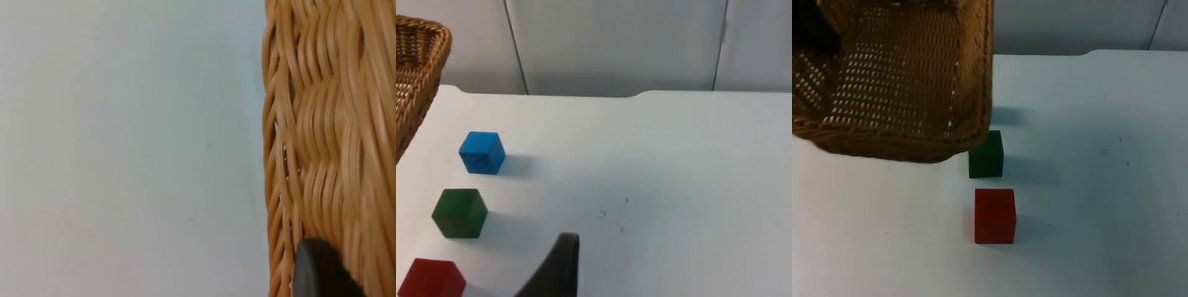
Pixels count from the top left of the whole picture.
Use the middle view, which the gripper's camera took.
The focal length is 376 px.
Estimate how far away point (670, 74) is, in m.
0.801
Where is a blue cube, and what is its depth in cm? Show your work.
Location: (482, 153)
Edge pixels: (458, 151), (505, 154)
Size in pixels = sqrt((505 - 458)^2 + (154 - 151)^2) = 47 px
True size ≈ 7.7 cm
Distance from the camera = focal length * true size / size in pixels = 376 * 7.7 / 47 = 61.6 cm
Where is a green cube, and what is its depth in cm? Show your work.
Location: (460, 212)
Edge pixels: (432, 213), (487, 213)
Size in pixels = 487 - 432 = 55 px
True size ≈ 7.6 cm
Distance from the camera = focal length * true size / size in pixels = 376 * 7.6 / 55 = 52.0 cm
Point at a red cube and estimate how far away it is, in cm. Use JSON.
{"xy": [431, 280], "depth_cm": 43.4}
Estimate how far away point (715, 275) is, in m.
0.464
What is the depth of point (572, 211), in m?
0.553
